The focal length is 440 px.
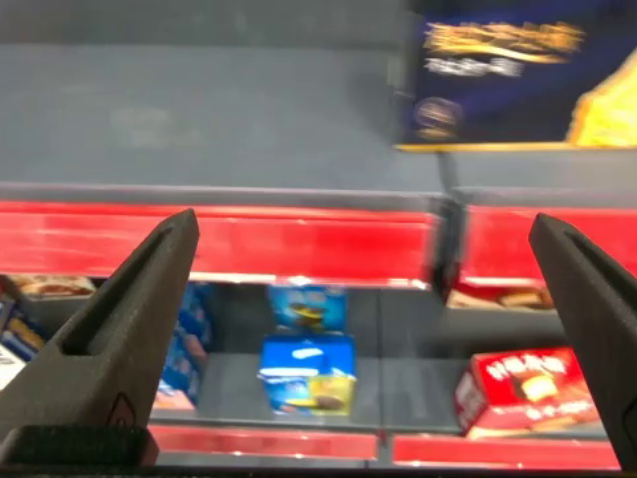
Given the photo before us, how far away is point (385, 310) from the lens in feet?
1.948

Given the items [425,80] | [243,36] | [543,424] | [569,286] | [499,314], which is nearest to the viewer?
[569,286]

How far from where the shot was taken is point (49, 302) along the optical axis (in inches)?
24.16

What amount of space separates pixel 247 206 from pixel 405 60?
10.0 centimetres

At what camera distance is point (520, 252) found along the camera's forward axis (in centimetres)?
21.1

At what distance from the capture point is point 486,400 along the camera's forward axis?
0.419 meters

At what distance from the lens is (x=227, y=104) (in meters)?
0.259

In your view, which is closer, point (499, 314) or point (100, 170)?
point (100, 170)

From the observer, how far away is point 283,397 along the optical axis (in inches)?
19.90

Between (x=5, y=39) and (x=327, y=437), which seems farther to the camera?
(x=327, y=437)

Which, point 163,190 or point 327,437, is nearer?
point 163,190

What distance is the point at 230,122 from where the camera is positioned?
0.813ft

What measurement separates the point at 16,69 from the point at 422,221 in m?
0.282

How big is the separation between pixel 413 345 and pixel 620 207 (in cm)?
40.0

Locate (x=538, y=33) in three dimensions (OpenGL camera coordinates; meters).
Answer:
(0.091, 0.085, -0.175)

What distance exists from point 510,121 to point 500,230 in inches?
2.08

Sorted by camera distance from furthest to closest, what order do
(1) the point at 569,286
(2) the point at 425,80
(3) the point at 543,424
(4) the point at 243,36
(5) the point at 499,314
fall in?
1. (5) the point at 499,314
2. (3) the point at 543,424
3. (4) the point at 243,36
4. (2) the point at 425,80
5. (1) the point at 569,286

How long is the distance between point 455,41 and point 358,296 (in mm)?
461

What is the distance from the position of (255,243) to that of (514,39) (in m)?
0.149

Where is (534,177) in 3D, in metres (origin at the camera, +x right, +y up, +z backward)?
(0.103, 0.029, -0.201)

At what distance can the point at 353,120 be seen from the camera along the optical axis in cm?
24.3

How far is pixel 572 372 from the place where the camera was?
1.387 feet

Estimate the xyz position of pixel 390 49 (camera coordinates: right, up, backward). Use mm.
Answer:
(49, 127, -288)
